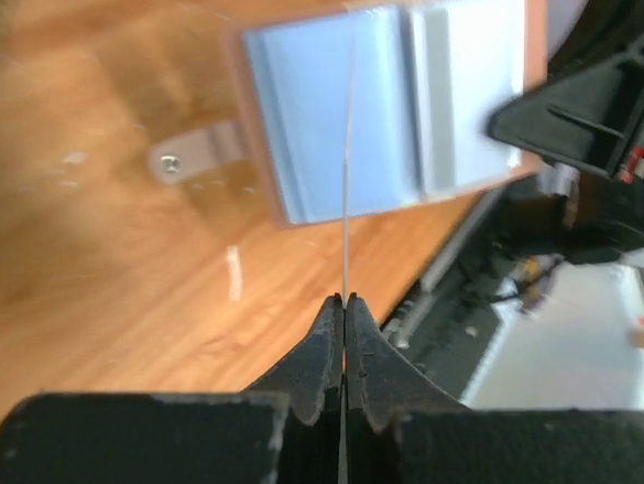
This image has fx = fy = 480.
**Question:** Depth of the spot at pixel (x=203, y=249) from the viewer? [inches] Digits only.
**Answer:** 11.2

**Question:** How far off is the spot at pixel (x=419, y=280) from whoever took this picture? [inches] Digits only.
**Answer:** 16.3

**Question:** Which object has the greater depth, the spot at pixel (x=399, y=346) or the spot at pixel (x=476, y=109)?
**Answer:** spot at pixel (x=399, y=346)

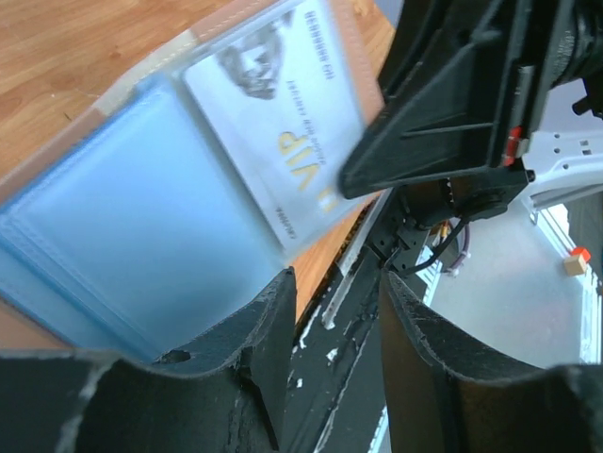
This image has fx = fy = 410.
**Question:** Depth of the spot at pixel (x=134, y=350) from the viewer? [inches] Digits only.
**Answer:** 5.5

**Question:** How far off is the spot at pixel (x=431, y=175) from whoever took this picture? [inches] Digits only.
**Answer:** 7.6

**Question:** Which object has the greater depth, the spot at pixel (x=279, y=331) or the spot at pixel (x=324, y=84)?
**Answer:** spot at pixel (x=324, y=84)

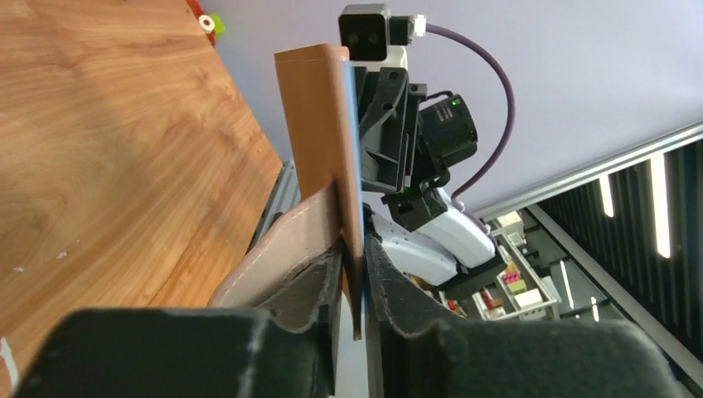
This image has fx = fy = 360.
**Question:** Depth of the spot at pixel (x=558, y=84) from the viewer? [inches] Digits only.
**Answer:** 27.6

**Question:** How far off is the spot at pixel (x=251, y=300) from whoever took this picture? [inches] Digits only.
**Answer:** 3.8

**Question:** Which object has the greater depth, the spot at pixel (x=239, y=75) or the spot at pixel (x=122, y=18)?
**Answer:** spot at pixel (x=239, y=75)

